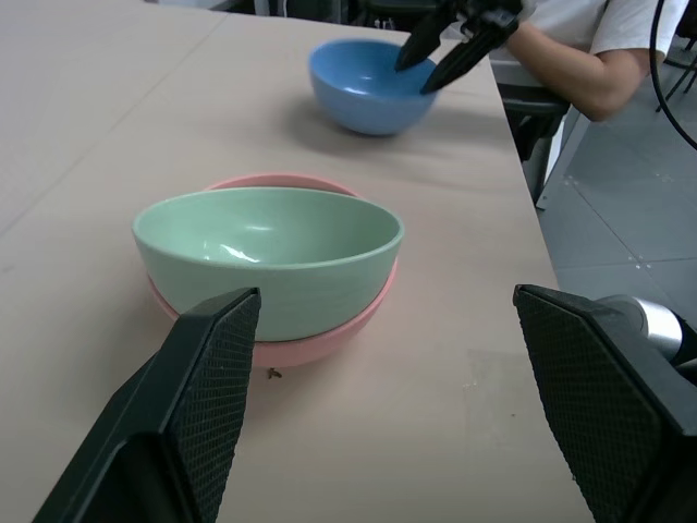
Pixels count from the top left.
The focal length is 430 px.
Of the pink bowl located at (328, 341) and the green bowl located at (267, 254), the one in front from the camera's view is the pink bowl.
Looking at the point at (204, 36) and the point at (501, 235), the camera sits closer to the point at (501, 235).
The camera sees the point at (215, 121) at a depth of forty-three centimetres.
The point at (347, 353) lies at roughly twenty-six centimetres from the camera.
